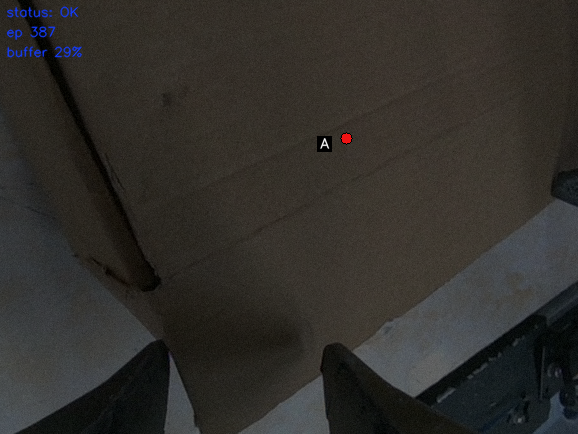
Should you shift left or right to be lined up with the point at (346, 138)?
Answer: Right.
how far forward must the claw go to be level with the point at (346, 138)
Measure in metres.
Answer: 0.047 m.
